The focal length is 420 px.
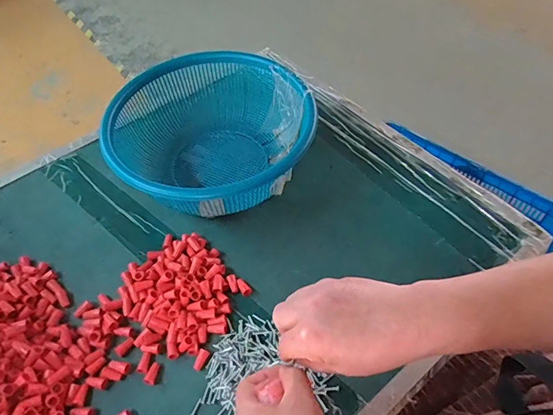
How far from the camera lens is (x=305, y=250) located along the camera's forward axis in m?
0.559

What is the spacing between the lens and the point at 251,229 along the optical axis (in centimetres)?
57.8

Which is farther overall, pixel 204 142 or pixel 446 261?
pixel 204 142

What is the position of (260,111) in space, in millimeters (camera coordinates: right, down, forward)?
(-26, -158, 688)

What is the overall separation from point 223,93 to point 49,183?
12.08 inches

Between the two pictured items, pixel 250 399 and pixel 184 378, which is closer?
pixel 250 399

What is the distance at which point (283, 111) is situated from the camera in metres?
0.656

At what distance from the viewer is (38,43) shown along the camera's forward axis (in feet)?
7.387

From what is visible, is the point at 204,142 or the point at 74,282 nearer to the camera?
the point at 74,282

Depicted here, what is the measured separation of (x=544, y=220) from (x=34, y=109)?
212.4 cm

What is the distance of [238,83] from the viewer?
68.3 centimetres

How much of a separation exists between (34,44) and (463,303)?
2612mm

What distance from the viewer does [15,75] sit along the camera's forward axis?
2130 mm

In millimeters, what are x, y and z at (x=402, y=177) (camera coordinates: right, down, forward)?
(190, -45, 632)

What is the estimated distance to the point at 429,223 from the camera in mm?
575

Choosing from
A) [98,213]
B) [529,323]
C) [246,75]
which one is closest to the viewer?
[529,323]

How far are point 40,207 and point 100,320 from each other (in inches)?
8.89

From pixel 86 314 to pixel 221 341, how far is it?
0.172m

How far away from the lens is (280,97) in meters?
0.651

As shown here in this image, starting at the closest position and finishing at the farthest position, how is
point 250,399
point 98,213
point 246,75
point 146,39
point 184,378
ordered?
point 250,399 → point 184,378 → point 98,213 → point 246,75 → point 146,39

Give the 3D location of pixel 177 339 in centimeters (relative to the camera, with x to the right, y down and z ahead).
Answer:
(-11.4, 15.2, 48.3)

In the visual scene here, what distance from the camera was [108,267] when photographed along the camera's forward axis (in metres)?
0.559

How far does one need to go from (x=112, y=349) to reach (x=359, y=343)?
0.309 metres
